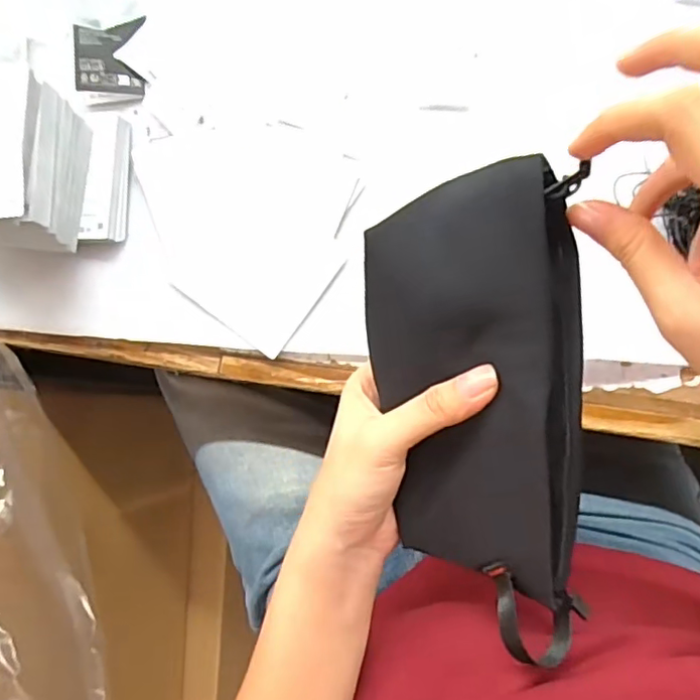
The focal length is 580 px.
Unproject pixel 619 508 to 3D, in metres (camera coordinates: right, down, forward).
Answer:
(0.192, 0.112, 0.409)

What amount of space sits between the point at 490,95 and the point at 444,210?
0.657 ft

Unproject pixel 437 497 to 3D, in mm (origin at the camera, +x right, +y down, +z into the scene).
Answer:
(42, 71, 277)

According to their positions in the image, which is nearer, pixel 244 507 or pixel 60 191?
pixel 60 191

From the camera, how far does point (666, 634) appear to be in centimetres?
26.7

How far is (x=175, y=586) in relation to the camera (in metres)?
0.773

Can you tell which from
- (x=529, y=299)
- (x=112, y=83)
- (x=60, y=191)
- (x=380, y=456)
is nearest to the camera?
(x=529, y=299)

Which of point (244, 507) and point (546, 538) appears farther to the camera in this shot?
point (244, 507)

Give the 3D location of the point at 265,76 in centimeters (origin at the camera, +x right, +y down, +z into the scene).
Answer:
(-6.1, -19.7, 42.8)

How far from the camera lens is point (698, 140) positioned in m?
0.180

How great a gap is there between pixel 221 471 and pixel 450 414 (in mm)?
276

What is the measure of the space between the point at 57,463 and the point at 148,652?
40.1cm

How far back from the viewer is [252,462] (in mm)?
458

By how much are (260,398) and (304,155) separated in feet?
0.633

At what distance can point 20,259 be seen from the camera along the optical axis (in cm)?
43.7

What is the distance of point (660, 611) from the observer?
0.916 feet

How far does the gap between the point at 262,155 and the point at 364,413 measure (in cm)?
22.6

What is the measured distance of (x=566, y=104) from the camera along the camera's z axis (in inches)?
15.19

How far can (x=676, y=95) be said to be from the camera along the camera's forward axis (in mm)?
183

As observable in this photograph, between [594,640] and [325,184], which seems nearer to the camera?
[594,640]

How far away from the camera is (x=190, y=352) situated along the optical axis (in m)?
0.421

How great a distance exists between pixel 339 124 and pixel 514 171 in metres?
0.217

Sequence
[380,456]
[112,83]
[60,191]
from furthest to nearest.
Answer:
[112,83], [60,191], [380,456]
